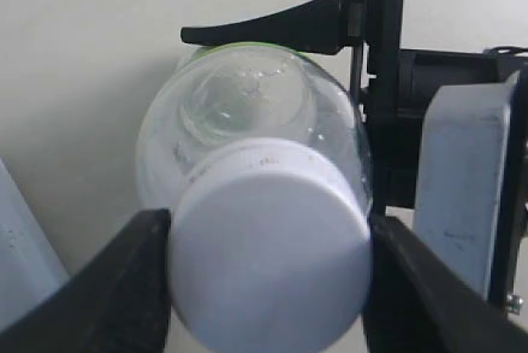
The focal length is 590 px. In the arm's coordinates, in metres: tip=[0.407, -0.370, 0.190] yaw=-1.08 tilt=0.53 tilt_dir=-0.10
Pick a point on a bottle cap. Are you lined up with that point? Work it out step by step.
Bottle cap: at (270, 253)
Going straight down, the gripper lands at: (148, 187)
Offset right in the picture: about -0.007 m, after correcting for the viewing angle (in raw pixels, the point is right of the landing spot)
Offset up in the picture: about 0.004 m
Picture right, in the arm's axes = (cos(yaw), sin(yaw)) = (cos(-1.08), sin(-1.08)) = (0.471, -0.882)
Picture up, in the arm's axes = (-sin(yaw), cos(yaw)) = (0.882, 0.471)
Move = offset right * picture right + offset up * picture up = -0.007 * (0.471, -0.882) + 0.004 * (0.882, 0.471) = (0.000, 0.008) m
Goal = tip + move = (0.407, -0.370) + (0.000, 0.008) = (0.407, -0.362) m
Distance to move = sqrt(0.000^2 + 0.008^2) = 0.008 m
Lined up (within 0.02 m)? 0.008 < 0.02, so yes
